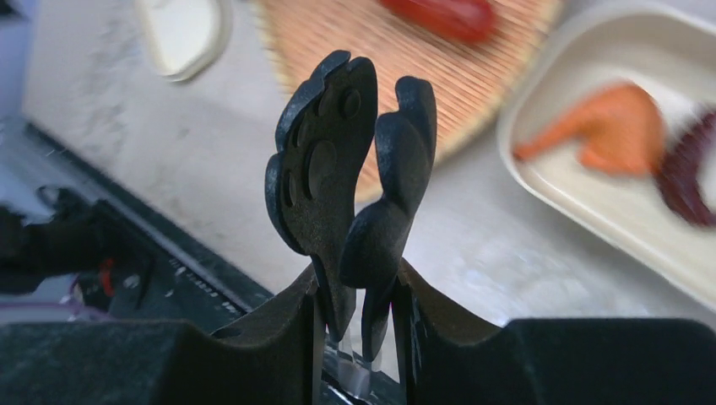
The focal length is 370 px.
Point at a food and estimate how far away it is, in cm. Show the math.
Position in the image: (617, 120)
Edge pixels: (586, 166), (597, 93)
Size in pixels = sqrt((597 - 586)^2 + (166 - 93)^2) = 74 px
Actual size: about 4.0 cm
Distance = focal length * actual size / size in pixels = 370 * 4.0 / 74 = 20.0 cm
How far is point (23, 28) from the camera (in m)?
0.51
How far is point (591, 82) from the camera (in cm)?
21.5
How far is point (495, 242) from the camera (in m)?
0.24
